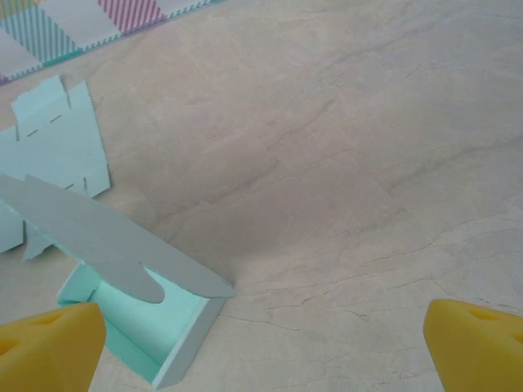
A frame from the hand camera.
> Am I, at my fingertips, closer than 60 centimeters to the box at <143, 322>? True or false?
True.
